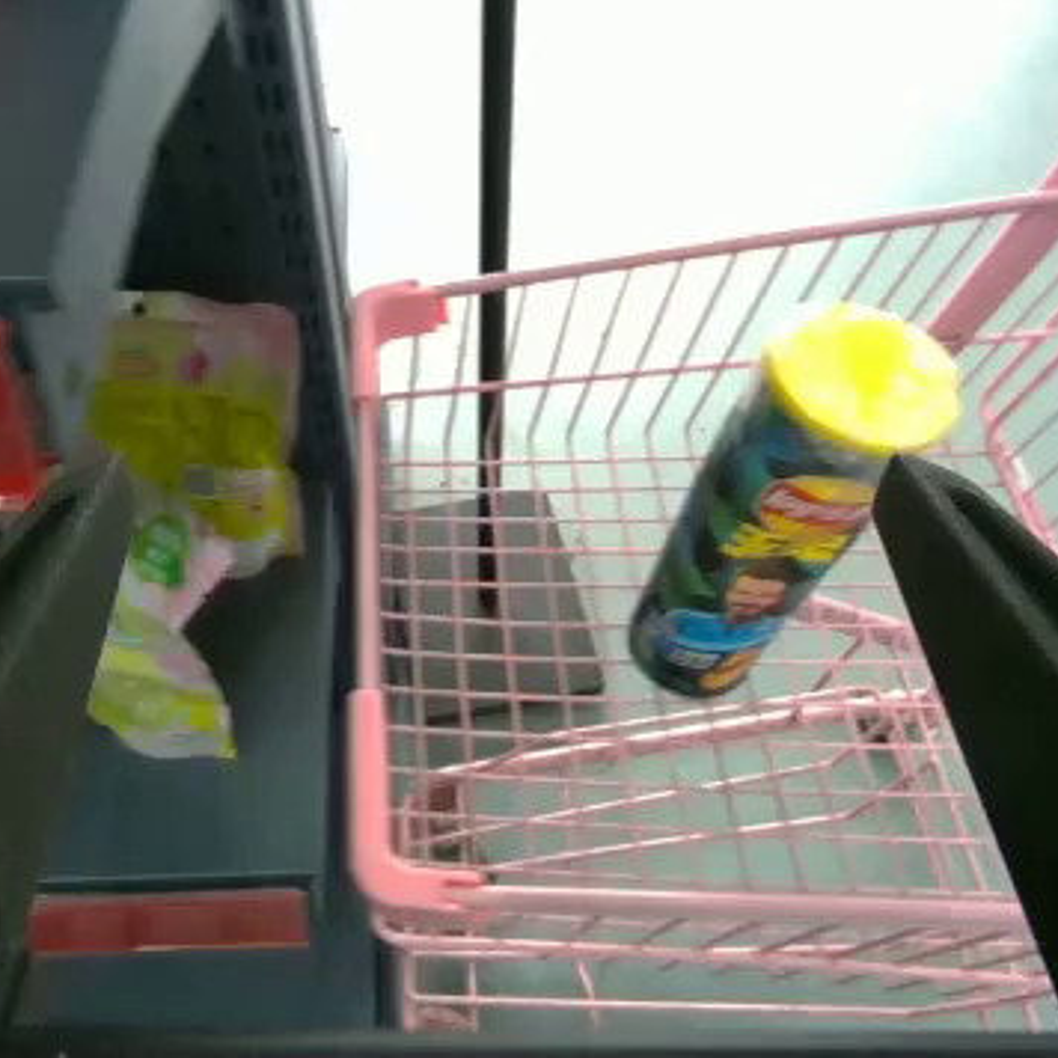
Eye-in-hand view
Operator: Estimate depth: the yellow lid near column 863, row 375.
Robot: It's 0.314 meters away.
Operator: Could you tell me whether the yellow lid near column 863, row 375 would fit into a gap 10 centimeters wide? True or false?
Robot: True.
